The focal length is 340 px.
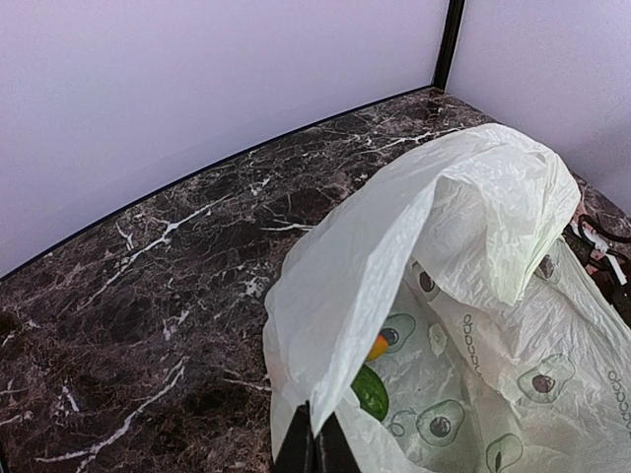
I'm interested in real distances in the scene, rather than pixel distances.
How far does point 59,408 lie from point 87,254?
22.7 cm

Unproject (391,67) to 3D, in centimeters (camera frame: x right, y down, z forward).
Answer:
(19.8, -39.7, 70.6)

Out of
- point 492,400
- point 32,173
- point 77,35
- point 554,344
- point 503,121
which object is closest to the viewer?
point 554,344

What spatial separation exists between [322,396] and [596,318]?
26.8cm

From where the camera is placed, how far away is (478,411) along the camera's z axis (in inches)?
10.87

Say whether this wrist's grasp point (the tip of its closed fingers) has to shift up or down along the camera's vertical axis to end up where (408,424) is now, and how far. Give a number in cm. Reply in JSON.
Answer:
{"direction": "down", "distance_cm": 13.1}

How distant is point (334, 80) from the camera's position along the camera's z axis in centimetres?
63.3

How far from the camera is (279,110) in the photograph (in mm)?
598

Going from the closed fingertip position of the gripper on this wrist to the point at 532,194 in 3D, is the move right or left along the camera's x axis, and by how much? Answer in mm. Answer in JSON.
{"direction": "right", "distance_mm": 144}

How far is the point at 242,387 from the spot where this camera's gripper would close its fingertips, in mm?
259

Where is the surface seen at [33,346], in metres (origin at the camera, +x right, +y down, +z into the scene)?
(-0.360, 0.143, 0.326)

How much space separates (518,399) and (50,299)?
564mm

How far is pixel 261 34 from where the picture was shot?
0.475m

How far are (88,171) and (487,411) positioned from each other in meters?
0.593

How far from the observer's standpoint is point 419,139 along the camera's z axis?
0.621m

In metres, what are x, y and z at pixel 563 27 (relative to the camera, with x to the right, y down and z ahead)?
(0.570, -0.468, 0.497)

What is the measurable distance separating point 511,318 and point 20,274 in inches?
25.31

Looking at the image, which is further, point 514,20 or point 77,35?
point 514,20

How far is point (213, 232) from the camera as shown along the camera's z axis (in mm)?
457

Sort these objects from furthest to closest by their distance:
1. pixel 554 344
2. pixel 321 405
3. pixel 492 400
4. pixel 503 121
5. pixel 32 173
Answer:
pixel 503 121, pixel 32 173, pixel 492 400, pixel 554 344, pixel 321 405

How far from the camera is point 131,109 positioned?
1.387 ft

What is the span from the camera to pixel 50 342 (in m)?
0.334

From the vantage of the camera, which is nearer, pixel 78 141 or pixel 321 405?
pixel 321 405

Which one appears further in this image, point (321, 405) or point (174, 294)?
point (174, 294)

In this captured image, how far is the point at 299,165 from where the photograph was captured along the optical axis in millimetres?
557

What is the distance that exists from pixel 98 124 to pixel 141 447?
418 millimetres

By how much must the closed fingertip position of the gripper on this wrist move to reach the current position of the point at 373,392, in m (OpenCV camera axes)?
(0.057, 0.086, 0.188)
